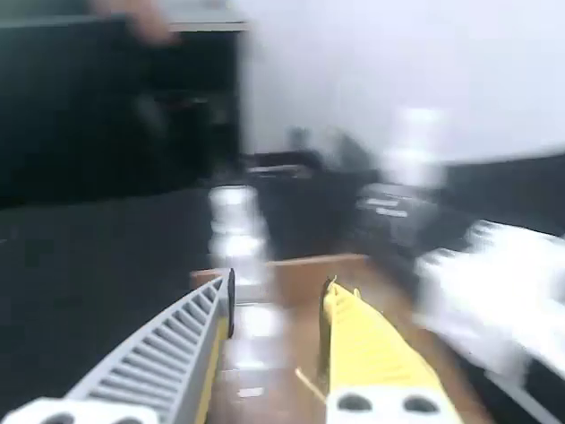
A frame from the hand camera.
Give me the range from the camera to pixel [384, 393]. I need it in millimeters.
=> ~77 mm
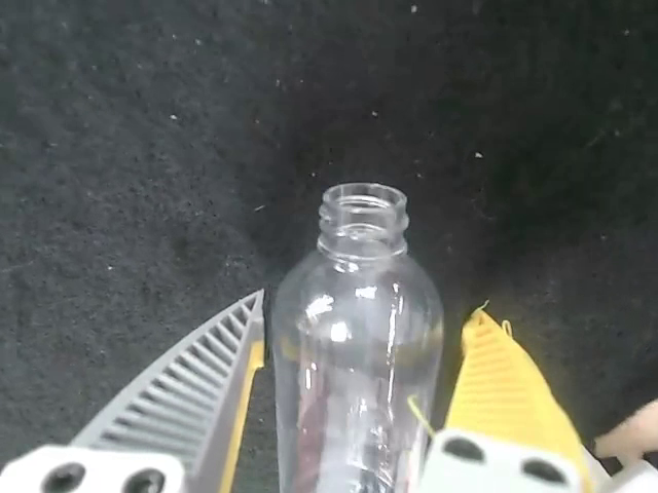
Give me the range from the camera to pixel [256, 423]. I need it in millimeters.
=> ~158 mm
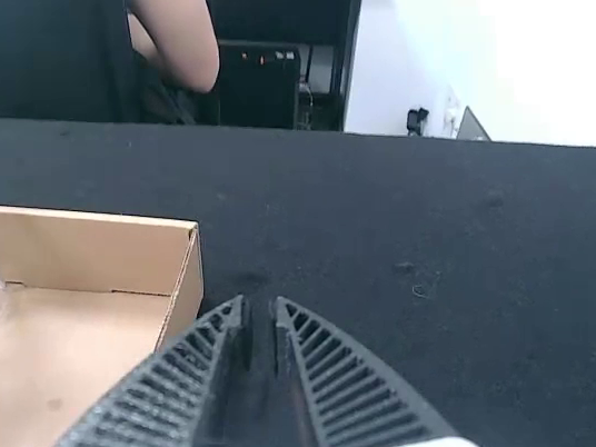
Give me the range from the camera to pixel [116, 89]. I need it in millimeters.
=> ~670 mm
